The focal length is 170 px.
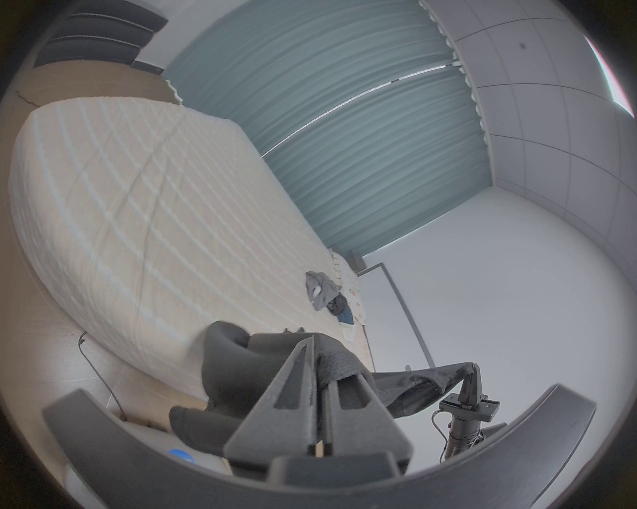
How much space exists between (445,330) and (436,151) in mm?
1844

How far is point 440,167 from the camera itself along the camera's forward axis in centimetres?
162.0

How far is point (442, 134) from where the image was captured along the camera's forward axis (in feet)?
4.593

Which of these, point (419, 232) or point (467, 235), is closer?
point (467, 235)

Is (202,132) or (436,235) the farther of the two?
(436,235)

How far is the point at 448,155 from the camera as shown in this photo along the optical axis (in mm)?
1530

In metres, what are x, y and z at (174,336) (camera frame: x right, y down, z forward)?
(-0.273, 0.158, 0.250)

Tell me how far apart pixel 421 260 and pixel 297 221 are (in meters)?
1.368

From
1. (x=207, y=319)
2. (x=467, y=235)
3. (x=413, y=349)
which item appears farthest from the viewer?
(x=467, y=235)

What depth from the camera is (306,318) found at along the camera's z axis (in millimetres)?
740

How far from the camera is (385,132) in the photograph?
1443mm

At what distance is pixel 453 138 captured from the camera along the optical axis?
1409mm

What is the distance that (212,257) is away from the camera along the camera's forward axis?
43.2 cm

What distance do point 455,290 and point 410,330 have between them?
53.3cm

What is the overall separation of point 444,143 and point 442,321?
73.70 inches

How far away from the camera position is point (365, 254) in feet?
7.452

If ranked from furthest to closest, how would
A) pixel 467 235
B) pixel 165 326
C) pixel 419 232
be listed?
pixel 419 232, pixel 467 235, pixel 165 326

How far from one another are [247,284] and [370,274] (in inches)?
64.89

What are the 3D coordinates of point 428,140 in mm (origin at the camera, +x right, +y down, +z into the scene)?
(1210, -1246, 1455)

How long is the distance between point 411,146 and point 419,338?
1852mm

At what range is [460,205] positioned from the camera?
1.857m

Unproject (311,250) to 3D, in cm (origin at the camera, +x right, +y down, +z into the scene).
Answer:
(-4.4, -2.6, 129.7)

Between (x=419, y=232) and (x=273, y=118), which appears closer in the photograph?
(x=273, y=118)
